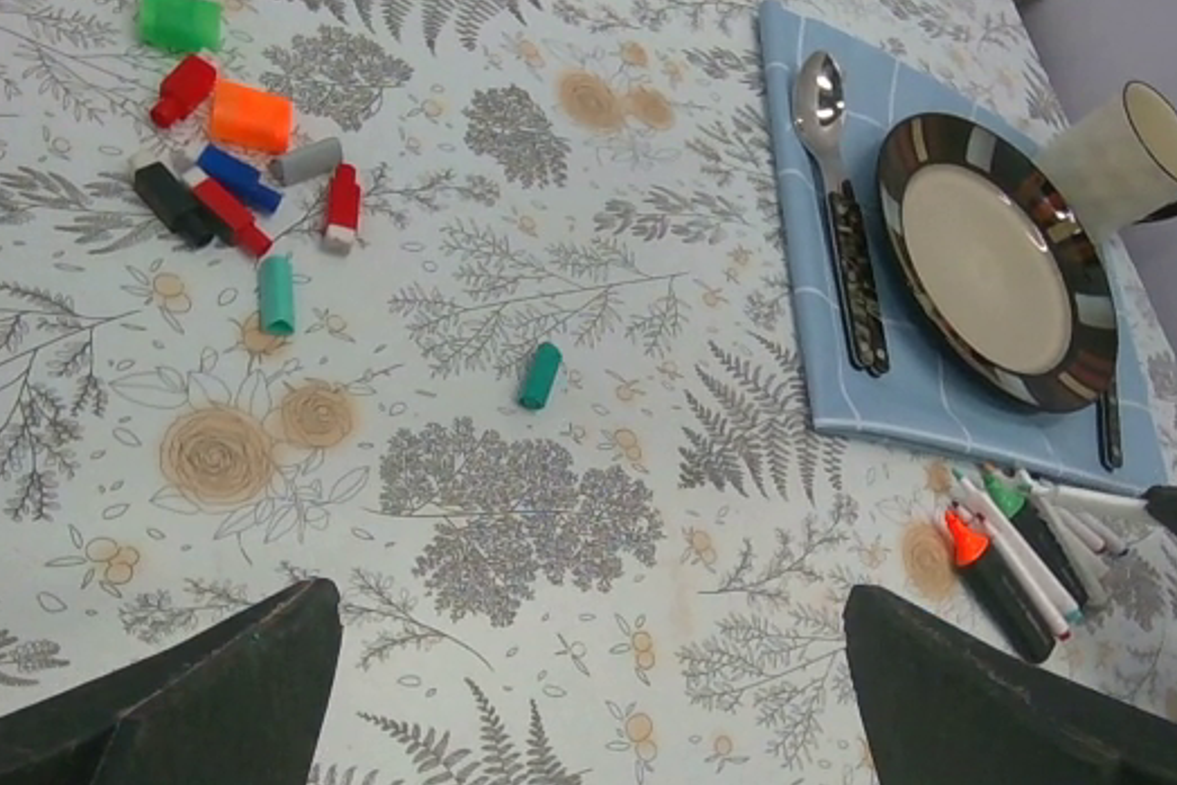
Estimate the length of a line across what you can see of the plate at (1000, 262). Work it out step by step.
True size: about 21.9 cm
Edges: (904, 122), (1090, 401)
Size in the image = sqrt((1090 - 904)^2 + (401 - 122)^2) = 335 px
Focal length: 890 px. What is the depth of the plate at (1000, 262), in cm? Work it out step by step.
Depth = focal length * true size / size in the image = 890 * 21.9 / 335 = 58.2 cm
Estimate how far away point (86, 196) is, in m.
0.33
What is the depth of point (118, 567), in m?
0.30
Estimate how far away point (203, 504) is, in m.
0.32
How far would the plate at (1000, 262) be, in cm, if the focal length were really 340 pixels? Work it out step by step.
Depth = focal length * true size / size in the image = 340 * 21.9 / 335 = 22.2 cm
